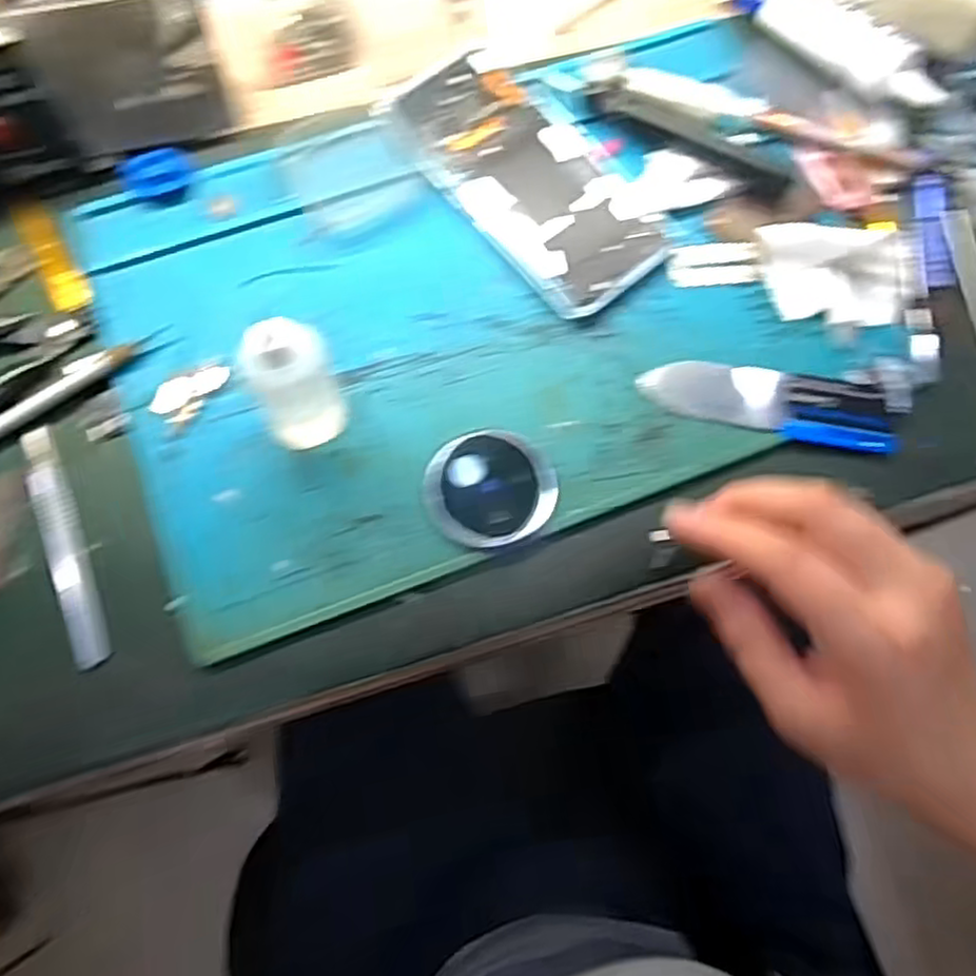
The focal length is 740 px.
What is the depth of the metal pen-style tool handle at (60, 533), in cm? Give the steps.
Edges: (34, 430), (97, 666)
True span across the view ≈ 11.1 cm
Apparent span = sqrt((97 - 34)^2 + (666 - 430)^2) = 244 px
Depth = focal length * true span / apparent span = 740 * 11.1 / 244 = 33.7 cm
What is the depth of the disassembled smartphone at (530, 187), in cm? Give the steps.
Edges: (423, 76), (630, 288)
True span across the view ≈ 15.7 cm
Apparent span = sqrt((630 - 423)^2 + (288 - 76)^2) = 296 px
Depth = focal length * true span / apparent span = 740 * 15.7 / 296 = 39.2 cm
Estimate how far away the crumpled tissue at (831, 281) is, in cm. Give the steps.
Edges: (760, 268), (907, 282)
True span across the view ≈ 7.5 cm
Apparent span = sqrt((907 - 760)^2 + (282 - 268)^2) = 148 px
Depth = focal length * true span / apparent span = 740 * 7.5 / 148 = 37.5 cm
